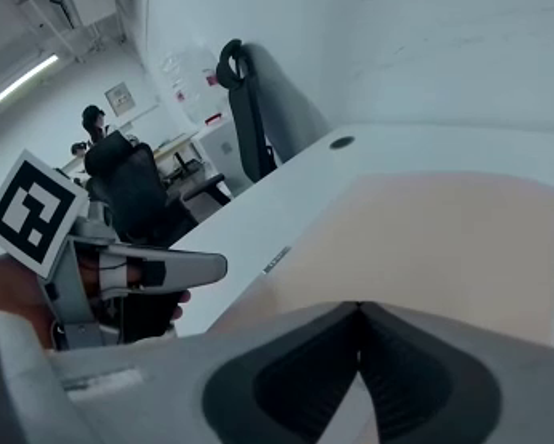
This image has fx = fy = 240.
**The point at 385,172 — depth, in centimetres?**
39.0 cm

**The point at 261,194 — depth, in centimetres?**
56.5 cm

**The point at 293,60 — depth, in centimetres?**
70.1 cm

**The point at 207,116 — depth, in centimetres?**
140.4 cm

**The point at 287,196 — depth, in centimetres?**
50.5 cm

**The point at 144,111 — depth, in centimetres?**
480.9 cm

